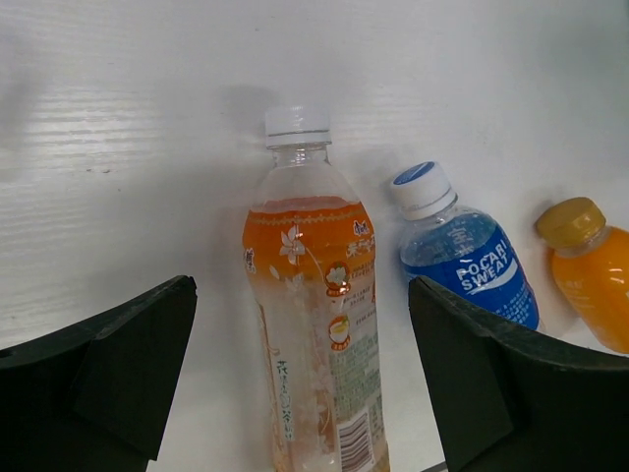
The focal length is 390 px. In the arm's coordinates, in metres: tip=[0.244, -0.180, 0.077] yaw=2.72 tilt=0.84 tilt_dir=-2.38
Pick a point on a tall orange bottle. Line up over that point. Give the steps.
Tall orange bottle: pixel (312, 315)
Going straight down, the gripper lands at: (290, 276)
Error right in the picture: about 0.010 m
Error up in the picture: about -0.017 m
Picture right, in the arm's axes = (cos(yaw), sin(yaw)) = (cos(2.72), sin(2.72)) = (-0.912, 0.409)
Picture up, in the arm's axes = (-sin(yaw), cos(yaw)) = (-0.409, -0.912)
Move = error right * picture right + error up * picture up = 0.010 * (-0.912, 0.409) + (-0.017) * (-0.409, -0.912) = (-0.002, 0.020) m
New position = tip + move = (0.244, -0.180) + (-0.002, 0.020) = (0.242, -0.160) m
Length of the move = sqrt((-0.002)^2 + 0.020^2) = 0.02010 m
Already lined up (within 0.02 m)? 0.02010 >= 0.02, so no
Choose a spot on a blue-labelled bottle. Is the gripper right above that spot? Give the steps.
Blue-labelled bottle: pixel (460, 262)
Going straight down, the gripper lands at: (290, 276)
Error right in the picture: about 0.097 m
Error up in the picture: about -0.001 m
Picture right, in the arm's axes = (cos(yaw), sin(yaw)) = (cos(2.72), sin(2.72)) = (-0.912, 0.409)
Picture up, in the arm's axes = (-sin(yaw), cos(yaw)) = (-0.409, -0.912)
Move = error right * picture right + error up * picture up = 0.097 * (-0.912, 0.409) + (-0.001) * (-0.409, -0.912) = (-0.088, 0.041) m
New position = tip + move = (0.244, -0.180) + (-0.088, 0.041) = (0.156, -0.139) m
Length of the move = sqrt((-0.088)^2 + 0.041^2) = 0.097 m
Lined up (within 0.02 m)? 0.097 >= 0.02, so no
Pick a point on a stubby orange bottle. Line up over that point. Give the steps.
Stubby orange bottle: pixel (588, 271)
Going straight down, the gripper lands at: (290, 276)
Error right in the picture: about 0.230 m
Error up in the picture: about -0.022 m
Picture right, in the arm's axes = (cos(yaw), sin(yaw)) = (cos(2.72), sin(2.72)) = (-0.912, 0.409)
Picture up, in the arm's axes = (-sin(yaw), cos(yaw)) = (-0.409, -0.912)
Move = error right * picture right + error up * picture up = 0.230 * (-0.912, 0.409) + (-0.022) * (-0.409, -0.912) = (-0.201, 0.114) m
New position = tip + move = (0.244, -0.180) + (-0.201, 0.114) = (0.043, -0.066) m
Length of the move = sqrt((-0.201)^2 + 0.114^2) = 0.231 m
Already lined up (within 0.02 m)? 0.231 >= 0.02, so no
